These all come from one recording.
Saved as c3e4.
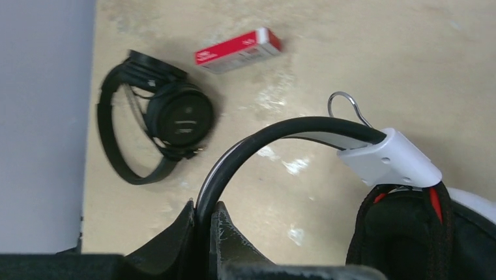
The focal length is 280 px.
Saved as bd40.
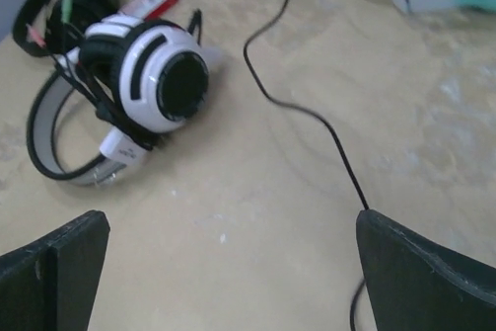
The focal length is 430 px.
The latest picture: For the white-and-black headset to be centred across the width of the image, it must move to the right.
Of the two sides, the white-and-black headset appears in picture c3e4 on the right.
